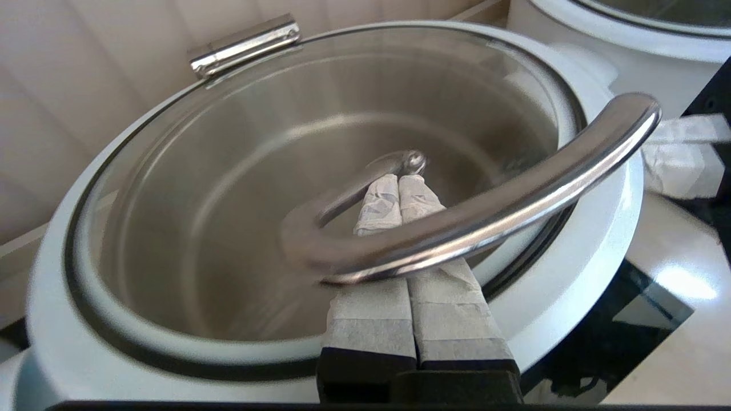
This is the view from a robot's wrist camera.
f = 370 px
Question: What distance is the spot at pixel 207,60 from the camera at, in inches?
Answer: 10.7 in

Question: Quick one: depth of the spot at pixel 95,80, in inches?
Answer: 11.6 in

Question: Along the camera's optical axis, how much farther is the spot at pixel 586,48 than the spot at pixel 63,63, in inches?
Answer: 1.8 in

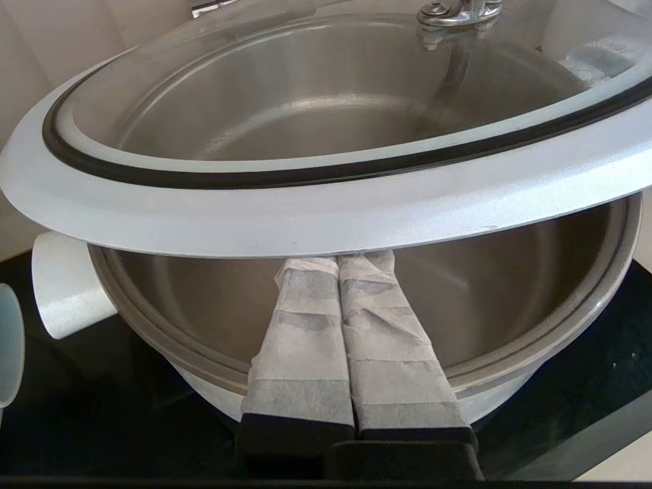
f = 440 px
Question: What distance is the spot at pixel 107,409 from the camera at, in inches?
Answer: 11.3 in

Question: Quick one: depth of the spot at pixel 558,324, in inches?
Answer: 7.3 in

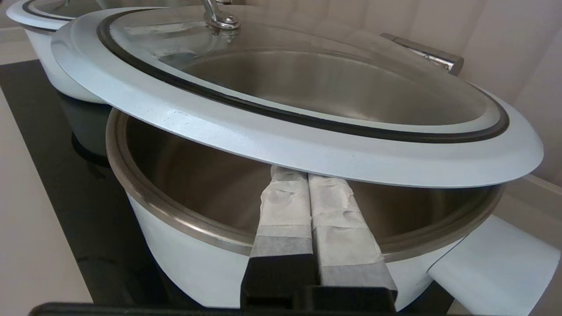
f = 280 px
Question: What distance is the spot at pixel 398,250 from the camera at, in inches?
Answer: 5.6 in

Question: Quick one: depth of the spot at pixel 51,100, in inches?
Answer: 17.8 in

